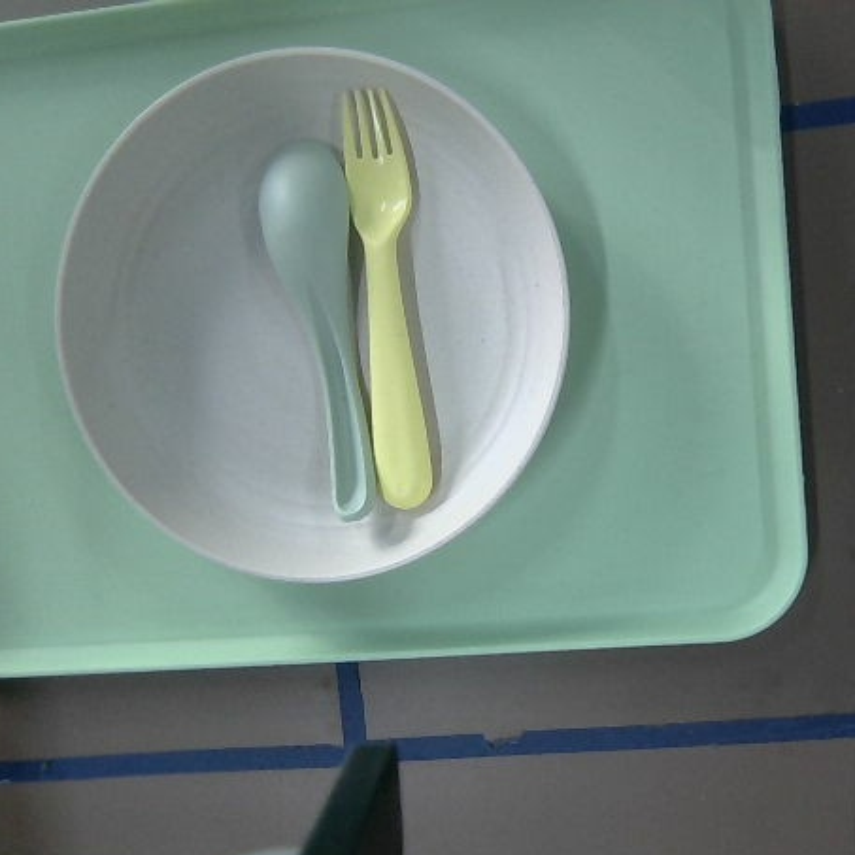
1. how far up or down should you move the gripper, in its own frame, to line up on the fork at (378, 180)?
The up/down offset of the fork at (378, 180) from the tool axis, in the end effector's frame, is 14.5 centimetres up.
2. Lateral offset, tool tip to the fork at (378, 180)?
Roughly 8.4 centimetres left for the fork at (378, 180).
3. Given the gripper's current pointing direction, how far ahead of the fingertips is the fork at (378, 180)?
That'd be 19.2 centimetres.
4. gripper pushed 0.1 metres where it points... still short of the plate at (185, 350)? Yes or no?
yes
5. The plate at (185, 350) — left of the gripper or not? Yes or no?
yes
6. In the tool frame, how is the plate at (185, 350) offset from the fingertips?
Go 16.6 centimetres left, 8.0 centimetres up and 20.2 centimetres forward.
